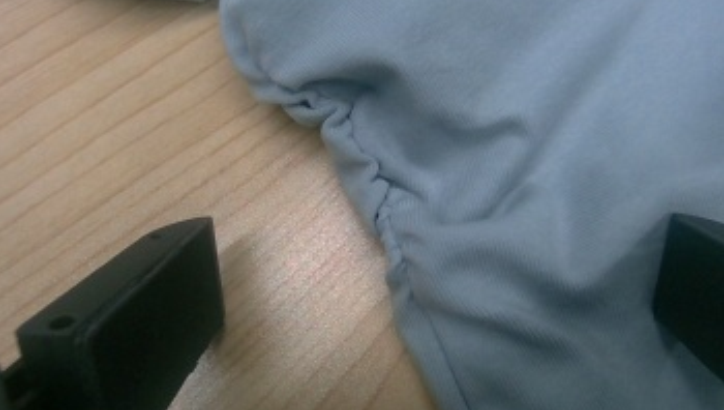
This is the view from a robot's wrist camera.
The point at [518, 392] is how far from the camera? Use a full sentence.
Seen from the camera, the point at [518, 392] lies at a depth of 8.0 cm.
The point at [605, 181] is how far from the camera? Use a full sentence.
Seen from the camera, the point at [605, 181] lies at a depth of 8.6 cm.
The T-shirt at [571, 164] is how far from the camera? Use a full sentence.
Seen from the camera, the T-shirt at [571, 164] lies at a depth of 8.7 cm.
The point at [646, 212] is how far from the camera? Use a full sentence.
Seen from the camera, the point at [646, 212] lies at a depth of 8.5 cm.
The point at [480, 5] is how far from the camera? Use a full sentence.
Seen from the camera, the point at [480, 5] lies at a depth of 9.2 cm.
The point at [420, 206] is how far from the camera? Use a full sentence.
Seen from the camera, the point at [420, 206] lies at a depth of 8.9 cm.
